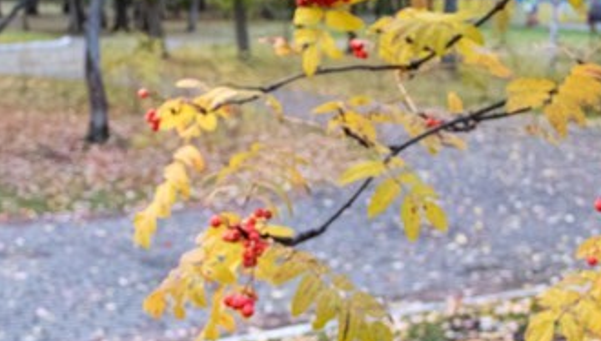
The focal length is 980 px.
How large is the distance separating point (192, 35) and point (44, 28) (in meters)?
9.26

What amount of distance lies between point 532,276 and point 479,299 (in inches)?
45.9

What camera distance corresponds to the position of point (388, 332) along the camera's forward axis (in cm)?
268

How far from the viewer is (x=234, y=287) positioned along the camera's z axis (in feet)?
9.39

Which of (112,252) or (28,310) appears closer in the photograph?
(28,310)

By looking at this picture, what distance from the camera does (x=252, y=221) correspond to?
2.68 metres

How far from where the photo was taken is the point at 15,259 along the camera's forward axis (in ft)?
30.4

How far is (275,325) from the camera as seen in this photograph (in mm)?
7640

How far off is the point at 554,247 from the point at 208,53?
19990 mm

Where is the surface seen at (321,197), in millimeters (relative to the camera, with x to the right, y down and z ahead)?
(255, 342, 12241)

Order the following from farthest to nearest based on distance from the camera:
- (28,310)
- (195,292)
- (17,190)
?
(17,190) → (28,310) → (195,292)

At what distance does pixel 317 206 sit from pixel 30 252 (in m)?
3.63

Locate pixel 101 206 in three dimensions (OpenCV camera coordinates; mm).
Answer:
(-2343, 428, 11447)

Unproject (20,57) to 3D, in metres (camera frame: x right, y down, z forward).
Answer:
(-8.61, -3.48, 30.06)

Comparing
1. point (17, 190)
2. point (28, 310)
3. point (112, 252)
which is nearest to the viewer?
point (28, 310)

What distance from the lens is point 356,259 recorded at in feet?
31.6

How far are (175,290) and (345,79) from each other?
874 inches

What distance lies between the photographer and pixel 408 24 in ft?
8.89

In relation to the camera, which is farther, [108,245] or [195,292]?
[108,245]

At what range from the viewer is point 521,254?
10009 mm

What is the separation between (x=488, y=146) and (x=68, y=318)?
968cm

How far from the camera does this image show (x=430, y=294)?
8.55 metres

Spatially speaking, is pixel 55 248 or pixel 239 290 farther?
pixel 55 248
